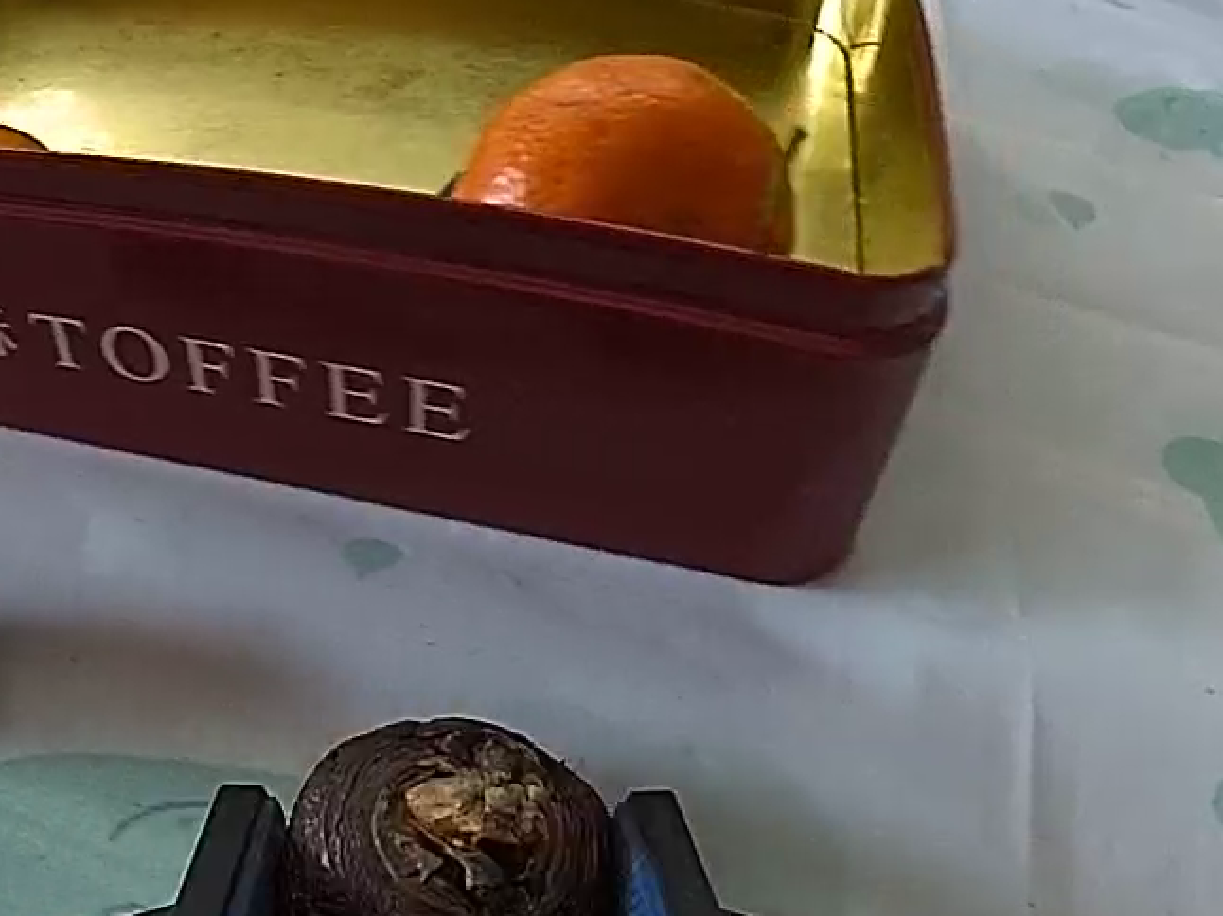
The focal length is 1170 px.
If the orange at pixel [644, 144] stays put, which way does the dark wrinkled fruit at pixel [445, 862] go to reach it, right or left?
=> right
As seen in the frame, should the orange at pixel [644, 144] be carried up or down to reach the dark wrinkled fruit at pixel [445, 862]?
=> down
